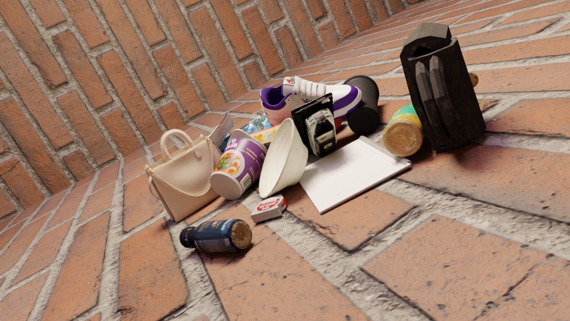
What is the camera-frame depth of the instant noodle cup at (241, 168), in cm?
96.5
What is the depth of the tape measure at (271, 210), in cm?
77.6
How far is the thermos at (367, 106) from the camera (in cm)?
102.3
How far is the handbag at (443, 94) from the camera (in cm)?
66.9
